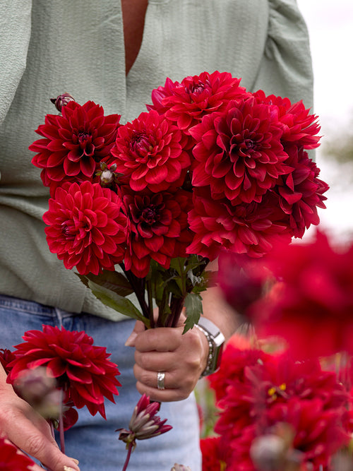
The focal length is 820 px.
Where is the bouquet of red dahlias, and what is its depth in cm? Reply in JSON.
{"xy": [176, 190], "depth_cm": 71.4}
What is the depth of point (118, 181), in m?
0.71
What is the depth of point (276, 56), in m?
1.14
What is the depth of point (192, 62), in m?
1.09
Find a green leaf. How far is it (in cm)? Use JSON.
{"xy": [117, 302], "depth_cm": 77.4}
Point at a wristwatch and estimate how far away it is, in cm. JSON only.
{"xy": [212, 344], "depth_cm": 94.3}
